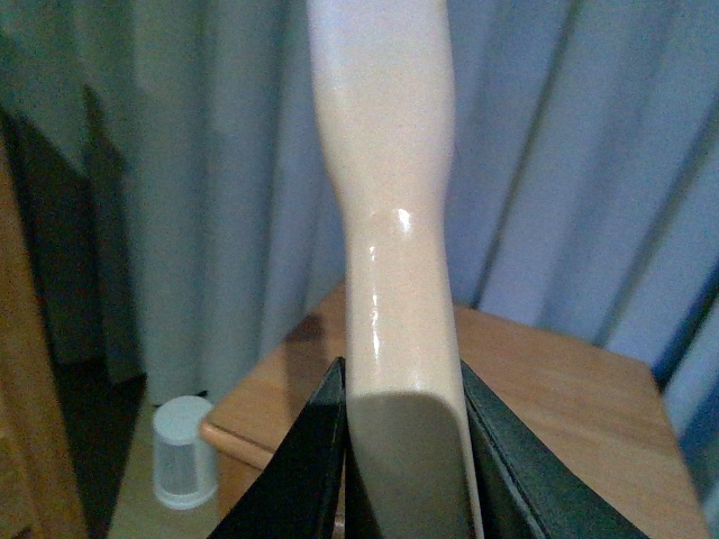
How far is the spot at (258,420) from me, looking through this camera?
45.9 centimeters, roughly.

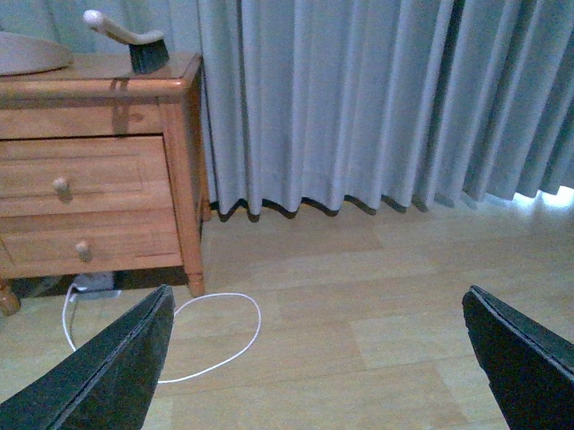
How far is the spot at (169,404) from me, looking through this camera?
64.5 centimeters, roughly.

